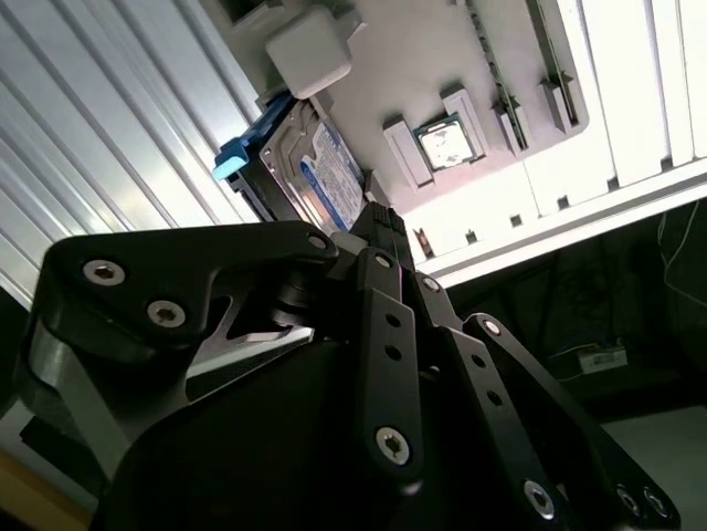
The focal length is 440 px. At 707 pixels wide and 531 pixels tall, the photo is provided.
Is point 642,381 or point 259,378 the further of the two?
point 642,381

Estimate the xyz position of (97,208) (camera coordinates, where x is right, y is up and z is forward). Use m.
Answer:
(-0.230, 0.050, 0.392)

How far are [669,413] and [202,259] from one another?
77.15 inches

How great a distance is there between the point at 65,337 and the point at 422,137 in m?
0.293

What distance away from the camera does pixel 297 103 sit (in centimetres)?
26.9

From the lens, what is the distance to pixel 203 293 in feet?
0.270

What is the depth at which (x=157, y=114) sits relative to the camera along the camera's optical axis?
0.342 meters

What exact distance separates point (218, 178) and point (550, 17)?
9.49 inches

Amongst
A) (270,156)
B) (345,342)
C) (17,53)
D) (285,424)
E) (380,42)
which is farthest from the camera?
(17,53)

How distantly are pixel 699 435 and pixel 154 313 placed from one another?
1922mm

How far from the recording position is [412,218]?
380mm

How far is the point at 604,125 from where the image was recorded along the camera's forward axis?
1.074ft

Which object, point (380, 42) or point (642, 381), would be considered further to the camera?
point (642, 381)

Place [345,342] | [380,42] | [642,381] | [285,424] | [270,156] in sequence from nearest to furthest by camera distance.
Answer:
[285,424] → [345,342] → [270,156] → [380,42] → [642,381]

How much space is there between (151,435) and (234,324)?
0.164ft

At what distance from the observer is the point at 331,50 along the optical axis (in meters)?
0.178

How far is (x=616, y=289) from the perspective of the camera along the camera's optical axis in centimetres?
135.1

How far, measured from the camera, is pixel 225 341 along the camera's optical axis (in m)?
0.105

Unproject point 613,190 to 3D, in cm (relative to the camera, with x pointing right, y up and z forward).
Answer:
(21.4, 5.9, 35.5)

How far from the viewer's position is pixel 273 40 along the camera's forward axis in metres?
0.178

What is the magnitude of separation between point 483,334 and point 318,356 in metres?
0.050

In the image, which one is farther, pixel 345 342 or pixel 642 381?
pixel 642 381

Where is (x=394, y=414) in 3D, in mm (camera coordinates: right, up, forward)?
(7, -25, 71)
